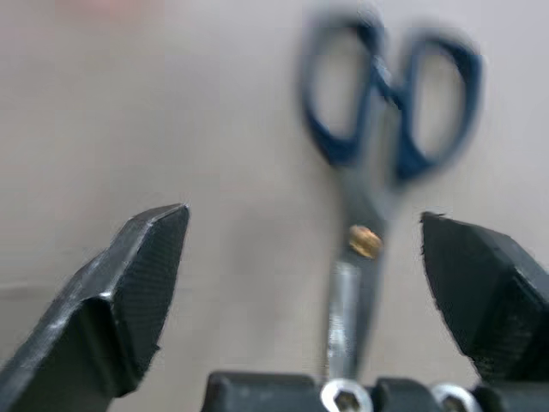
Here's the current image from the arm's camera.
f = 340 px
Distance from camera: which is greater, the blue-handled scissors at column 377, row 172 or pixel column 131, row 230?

Farther: the blue-handled scissors at column 377, row 172

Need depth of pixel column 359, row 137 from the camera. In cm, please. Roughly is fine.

Close to 15 centimetres.

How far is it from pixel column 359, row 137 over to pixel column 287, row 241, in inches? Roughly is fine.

About 2 inches.

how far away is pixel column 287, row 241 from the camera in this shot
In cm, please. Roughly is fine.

14 centimetres or so.

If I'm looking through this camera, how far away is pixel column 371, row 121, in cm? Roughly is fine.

It's about 15 centimetres away.

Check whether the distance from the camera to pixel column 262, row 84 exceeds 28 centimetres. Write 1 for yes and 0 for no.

0

